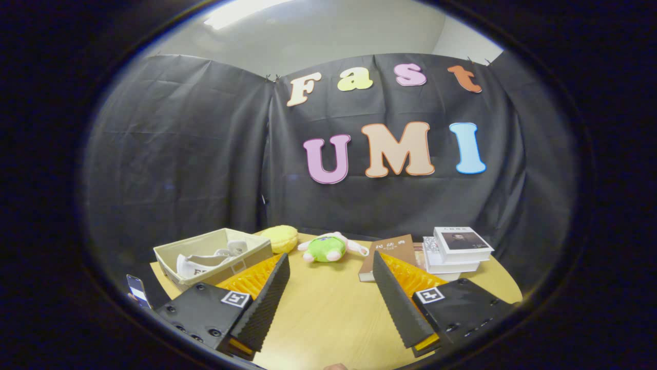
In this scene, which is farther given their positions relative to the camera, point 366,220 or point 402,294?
point 366,220

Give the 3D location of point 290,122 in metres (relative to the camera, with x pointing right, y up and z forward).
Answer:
(-0.310, 0.590, 1.127)

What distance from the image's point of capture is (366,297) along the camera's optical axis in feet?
1.129

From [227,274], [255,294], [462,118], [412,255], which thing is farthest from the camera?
[462,118]

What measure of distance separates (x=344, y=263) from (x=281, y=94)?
1.471 meters

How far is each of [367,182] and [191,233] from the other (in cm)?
104.8

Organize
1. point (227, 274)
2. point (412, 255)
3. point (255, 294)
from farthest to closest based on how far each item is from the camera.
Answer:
point (412, 255) > point (227, 274) > point (255, 294)

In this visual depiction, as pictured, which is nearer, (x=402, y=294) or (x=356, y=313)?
(x=402, y=294)

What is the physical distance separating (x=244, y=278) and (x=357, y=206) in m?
0.884

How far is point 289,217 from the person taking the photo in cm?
113.1

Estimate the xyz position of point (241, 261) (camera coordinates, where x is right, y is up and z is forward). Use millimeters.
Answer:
(-186, -163, 280)

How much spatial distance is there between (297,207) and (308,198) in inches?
4.31

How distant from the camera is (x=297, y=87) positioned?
43.35 inches

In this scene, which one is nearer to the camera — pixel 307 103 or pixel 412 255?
pixel 412 255

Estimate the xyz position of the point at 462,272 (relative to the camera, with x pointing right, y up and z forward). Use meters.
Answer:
(0.371, -0.265, 0.313)

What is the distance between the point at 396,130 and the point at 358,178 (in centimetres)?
38.1

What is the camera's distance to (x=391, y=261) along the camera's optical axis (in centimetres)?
12.1

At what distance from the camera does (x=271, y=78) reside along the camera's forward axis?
4.088 ft

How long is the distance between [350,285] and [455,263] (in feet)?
1.005

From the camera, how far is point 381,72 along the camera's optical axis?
80.8cm

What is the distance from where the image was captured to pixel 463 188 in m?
0.672

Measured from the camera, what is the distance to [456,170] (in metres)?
0.687

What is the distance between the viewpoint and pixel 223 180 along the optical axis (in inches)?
35.13
